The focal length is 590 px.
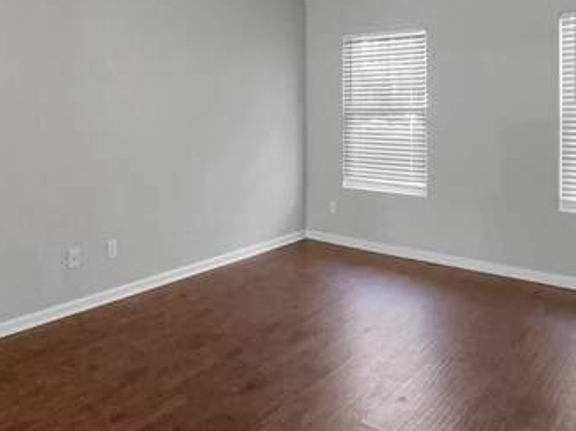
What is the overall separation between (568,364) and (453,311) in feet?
2.95

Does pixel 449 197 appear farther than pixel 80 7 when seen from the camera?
Yes

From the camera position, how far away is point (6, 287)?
3.50 meters

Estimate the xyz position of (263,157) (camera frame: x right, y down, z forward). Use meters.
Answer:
(-0.24, -0.54, 5.53)

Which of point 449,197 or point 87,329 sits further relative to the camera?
point 449,197

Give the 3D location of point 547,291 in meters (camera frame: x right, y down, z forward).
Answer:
(1.93, 0.57, 4.49)

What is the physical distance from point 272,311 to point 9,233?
1.75m

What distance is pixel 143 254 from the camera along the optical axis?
14.5 ft

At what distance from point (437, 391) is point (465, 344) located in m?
0.68

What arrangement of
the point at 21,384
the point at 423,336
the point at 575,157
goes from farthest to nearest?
the point at 575,157
the point at 423,336
the point at 21,384

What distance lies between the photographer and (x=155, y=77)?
440 cm

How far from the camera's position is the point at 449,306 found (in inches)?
162

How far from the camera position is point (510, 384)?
9.62ft

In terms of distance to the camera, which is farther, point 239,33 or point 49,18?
point 239,33

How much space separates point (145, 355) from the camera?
128 inches

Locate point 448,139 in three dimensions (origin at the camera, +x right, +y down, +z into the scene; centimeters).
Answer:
(135, -64, 513)

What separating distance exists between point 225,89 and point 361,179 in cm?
162

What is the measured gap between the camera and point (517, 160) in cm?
477

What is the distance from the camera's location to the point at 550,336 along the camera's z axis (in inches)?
142

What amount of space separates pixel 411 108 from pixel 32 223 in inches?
133

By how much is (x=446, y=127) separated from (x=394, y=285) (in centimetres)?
150

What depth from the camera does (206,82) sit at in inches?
191

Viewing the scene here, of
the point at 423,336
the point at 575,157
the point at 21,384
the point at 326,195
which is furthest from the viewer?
the point at 326,195
